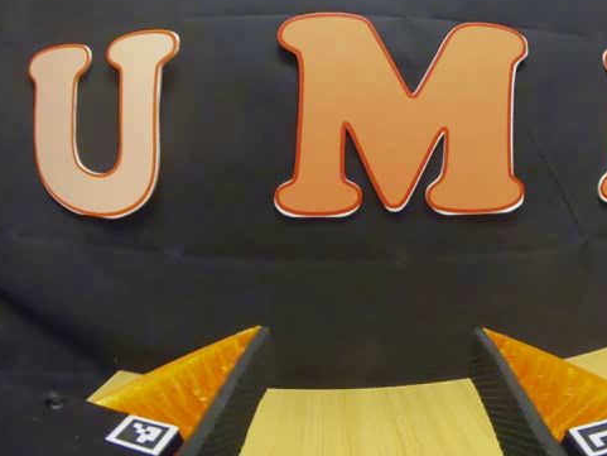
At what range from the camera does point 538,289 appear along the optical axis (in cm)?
56.6

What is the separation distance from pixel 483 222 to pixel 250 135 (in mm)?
352

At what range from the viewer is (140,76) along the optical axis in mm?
501

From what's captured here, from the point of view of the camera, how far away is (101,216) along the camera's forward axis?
56.6 cm

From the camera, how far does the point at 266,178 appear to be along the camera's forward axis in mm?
534

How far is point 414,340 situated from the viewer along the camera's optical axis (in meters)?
0.60

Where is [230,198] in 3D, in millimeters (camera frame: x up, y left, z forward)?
(42, 100, 546)

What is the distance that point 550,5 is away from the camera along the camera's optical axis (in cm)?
42.6

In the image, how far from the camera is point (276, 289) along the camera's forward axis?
0.58 metres

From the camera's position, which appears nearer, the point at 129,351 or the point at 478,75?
the point at 478,75

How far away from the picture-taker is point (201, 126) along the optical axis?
1.698 ft

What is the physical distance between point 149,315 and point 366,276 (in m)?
0.36

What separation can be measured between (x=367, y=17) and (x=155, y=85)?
30.7cm

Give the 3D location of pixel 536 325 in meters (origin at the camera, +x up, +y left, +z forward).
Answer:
(-0.205, -0.379, 0.586)

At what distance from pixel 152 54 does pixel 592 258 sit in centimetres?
77.1
